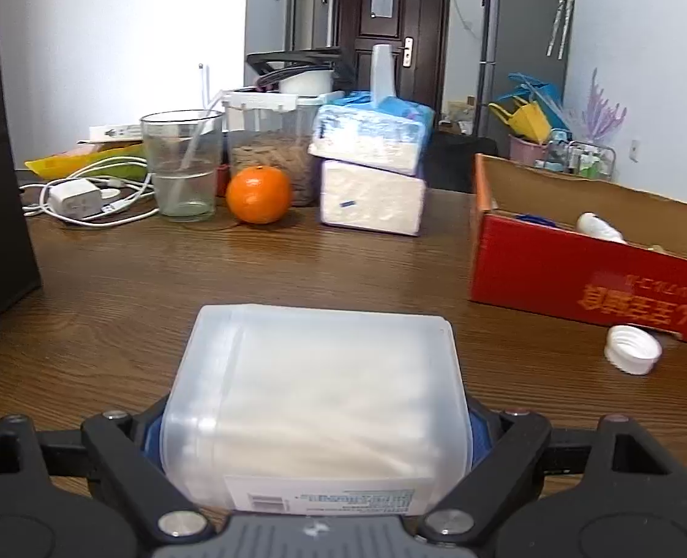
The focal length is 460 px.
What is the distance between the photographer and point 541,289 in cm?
31.7

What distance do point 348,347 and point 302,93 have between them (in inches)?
16.19

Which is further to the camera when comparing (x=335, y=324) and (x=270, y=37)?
(x=270, y=37)

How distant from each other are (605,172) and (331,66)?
5.880 ft

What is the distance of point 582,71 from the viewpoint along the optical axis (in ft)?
7.243

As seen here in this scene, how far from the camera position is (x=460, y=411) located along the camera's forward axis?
11.1 centimetres

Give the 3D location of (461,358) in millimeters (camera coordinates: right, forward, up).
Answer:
(74, 278, -49)

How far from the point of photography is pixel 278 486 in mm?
100

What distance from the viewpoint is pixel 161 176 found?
0.418 metres

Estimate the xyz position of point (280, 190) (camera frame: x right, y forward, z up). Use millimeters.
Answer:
(-61, 433, 85)

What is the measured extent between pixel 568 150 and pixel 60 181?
193.9 cm

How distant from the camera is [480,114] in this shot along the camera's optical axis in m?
2.805

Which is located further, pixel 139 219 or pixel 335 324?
pixel 139 219

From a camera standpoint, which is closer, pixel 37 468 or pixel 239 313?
pixel 37 468

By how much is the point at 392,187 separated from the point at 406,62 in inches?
172.79

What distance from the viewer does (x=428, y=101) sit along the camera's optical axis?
436.8 cm

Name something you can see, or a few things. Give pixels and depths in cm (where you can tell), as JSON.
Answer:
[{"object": "translucent white plastic box", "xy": [315, 396], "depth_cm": 11.1}, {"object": "wooden table", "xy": [174, 286], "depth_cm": 33.0}, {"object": "glass", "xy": [181, 164]}, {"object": "cardboard box", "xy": [627, 292], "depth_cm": 29.7}, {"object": "white cap", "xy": [633, 350], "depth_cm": 26.4}]

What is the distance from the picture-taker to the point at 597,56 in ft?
6.454
